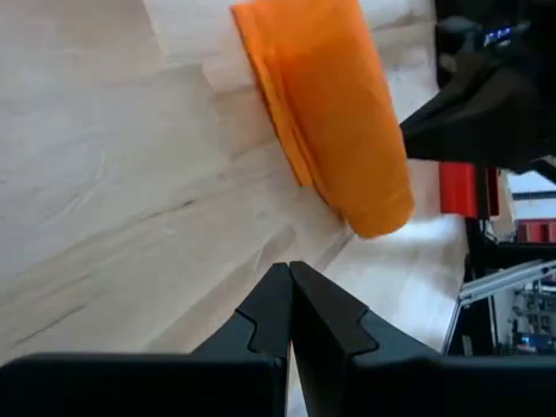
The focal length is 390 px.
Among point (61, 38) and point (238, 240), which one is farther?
point (238, 240)

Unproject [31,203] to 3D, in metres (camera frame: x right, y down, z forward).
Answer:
(-0.072, -0.002, 0.108)

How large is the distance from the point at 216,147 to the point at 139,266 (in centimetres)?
6.4

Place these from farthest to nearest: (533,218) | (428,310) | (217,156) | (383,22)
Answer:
(533,218) > (428,310) > (383,22) > (217,156)

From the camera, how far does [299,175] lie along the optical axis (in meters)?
0.227

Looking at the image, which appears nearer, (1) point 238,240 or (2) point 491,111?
(1) point 238,240

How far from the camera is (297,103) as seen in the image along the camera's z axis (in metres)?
0.213

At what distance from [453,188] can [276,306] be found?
1.553ft

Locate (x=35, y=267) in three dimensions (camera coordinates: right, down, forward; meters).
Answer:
(-0.071, 0.017, 0.108)

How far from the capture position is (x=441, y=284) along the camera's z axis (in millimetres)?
493

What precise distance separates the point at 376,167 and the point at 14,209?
0.586 ft

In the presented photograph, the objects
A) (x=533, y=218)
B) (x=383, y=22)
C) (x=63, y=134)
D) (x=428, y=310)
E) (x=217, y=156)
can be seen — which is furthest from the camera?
(x=533, y=218)

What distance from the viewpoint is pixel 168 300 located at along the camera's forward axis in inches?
5.76

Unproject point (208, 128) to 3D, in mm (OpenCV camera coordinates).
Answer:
(-31, -35, 169)

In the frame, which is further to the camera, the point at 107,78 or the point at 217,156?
the point at 217,156

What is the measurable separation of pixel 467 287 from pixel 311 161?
0.462 meters

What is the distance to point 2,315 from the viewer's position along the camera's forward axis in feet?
0.328

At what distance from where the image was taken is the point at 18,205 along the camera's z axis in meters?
0.105

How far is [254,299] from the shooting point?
7.8cm

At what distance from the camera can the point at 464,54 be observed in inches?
9.65

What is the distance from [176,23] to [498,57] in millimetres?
185

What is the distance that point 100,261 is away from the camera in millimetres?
124

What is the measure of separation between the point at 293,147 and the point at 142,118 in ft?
0.324
